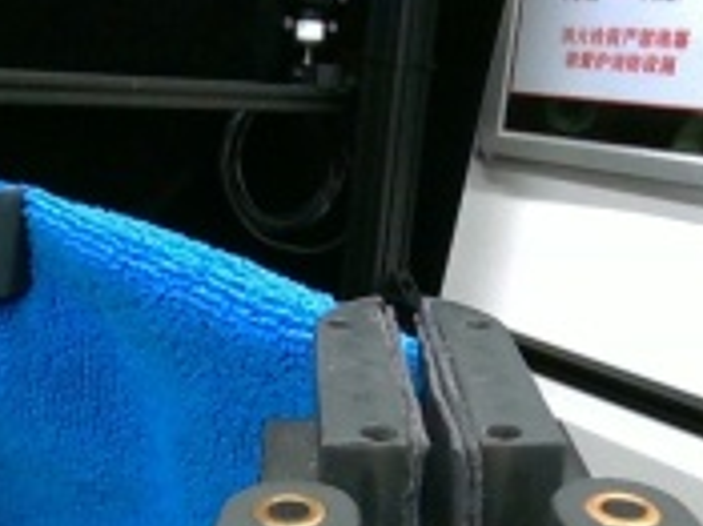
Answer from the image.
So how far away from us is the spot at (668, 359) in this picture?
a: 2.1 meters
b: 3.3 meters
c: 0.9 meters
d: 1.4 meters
d
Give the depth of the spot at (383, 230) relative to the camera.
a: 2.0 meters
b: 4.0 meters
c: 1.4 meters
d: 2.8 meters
c
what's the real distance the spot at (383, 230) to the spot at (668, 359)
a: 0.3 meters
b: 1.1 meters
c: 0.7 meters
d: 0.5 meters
d
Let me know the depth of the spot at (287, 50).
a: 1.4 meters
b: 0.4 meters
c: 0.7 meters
a
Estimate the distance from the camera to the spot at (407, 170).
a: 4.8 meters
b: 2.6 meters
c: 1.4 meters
c
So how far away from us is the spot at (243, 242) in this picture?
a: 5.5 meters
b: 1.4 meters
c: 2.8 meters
b
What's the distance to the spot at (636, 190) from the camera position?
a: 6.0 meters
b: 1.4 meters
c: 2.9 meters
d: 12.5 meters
b
